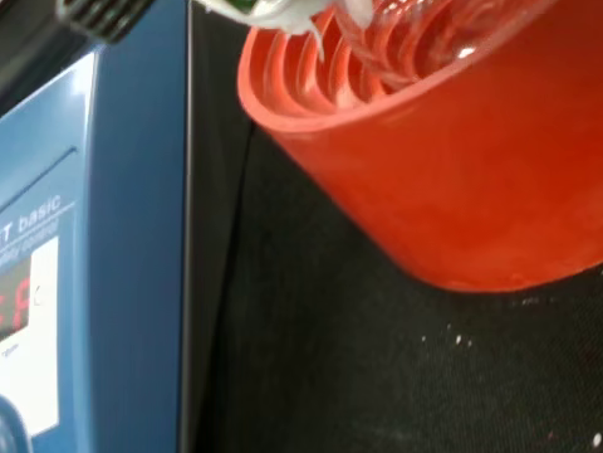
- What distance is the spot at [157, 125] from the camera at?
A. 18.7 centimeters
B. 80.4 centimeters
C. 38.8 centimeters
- A
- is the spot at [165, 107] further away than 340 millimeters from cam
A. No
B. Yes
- A
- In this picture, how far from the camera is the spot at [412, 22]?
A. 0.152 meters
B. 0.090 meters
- A
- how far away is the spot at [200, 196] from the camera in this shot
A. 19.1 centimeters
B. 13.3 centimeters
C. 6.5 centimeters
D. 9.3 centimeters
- A
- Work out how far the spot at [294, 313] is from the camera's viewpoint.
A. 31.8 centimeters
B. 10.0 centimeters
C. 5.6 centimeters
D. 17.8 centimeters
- D
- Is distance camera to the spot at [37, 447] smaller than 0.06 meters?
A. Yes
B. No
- B
